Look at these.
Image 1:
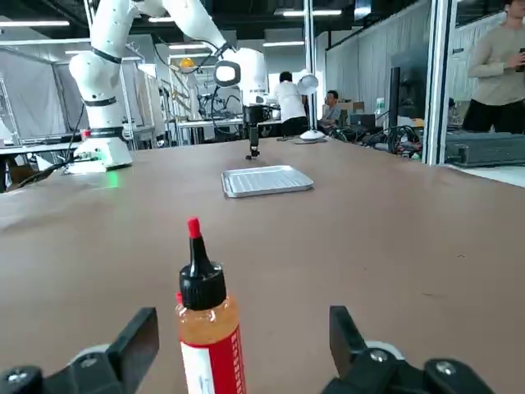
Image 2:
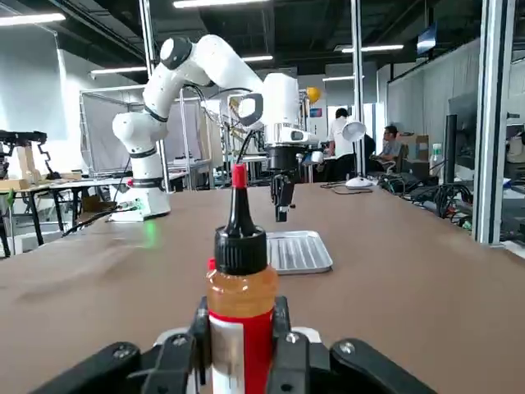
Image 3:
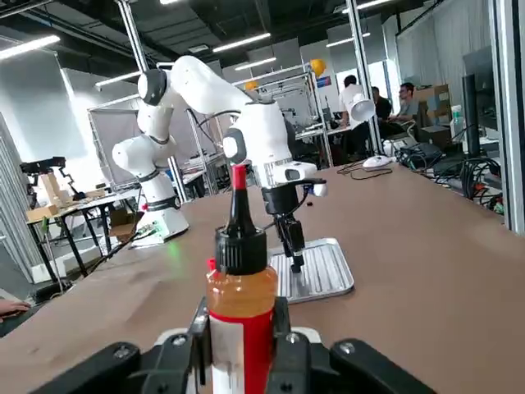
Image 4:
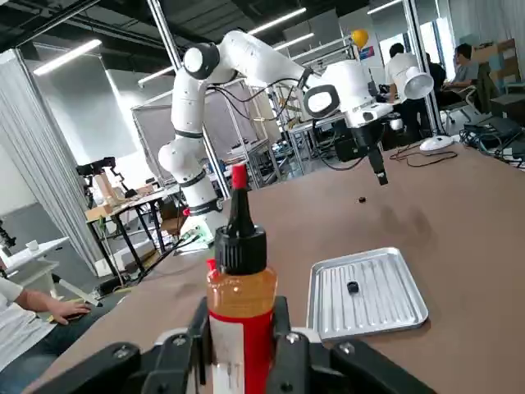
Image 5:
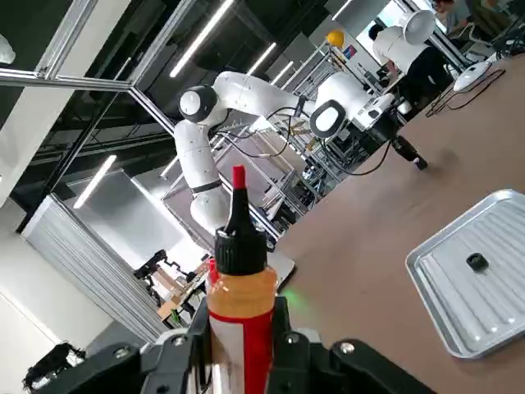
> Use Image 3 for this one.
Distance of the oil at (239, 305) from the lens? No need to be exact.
Looks like 12 centimetres.
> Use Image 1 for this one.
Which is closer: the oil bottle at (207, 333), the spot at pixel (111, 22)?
That would be the oil bottle at (207, 333).
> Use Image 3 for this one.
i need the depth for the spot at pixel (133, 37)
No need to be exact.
172 centimetres from the camera.
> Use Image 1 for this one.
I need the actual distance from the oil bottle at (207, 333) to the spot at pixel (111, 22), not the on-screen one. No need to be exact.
The distance is about 121 centimetres.
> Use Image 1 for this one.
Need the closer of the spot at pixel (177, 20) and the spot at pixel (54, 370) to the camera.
The spot at pixel (54, 370) is in front.
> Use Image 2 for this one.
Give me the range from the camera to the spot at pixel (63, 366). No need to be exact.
Estimated at 39 centimetres.
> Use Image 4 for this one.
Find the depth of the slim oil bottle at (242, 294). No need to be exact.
It's about 12 centimetres away.
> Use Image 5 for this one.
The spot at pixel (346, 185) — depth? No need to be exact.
Roughly 144 centimetres.
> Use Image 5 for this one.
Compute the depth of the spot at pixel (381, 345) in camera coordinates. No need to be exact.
Its depth is about 46 centimetres.
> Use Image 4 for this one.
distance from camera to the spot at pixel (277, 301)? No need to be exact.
That's 14 centimetres.
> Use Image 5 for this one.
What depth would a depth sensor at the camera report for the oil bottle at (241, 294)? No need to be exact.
About 12 centimetres from the camera.
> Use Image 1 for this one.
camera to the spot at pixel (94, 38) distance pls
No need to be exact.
Around 107 centimetres.
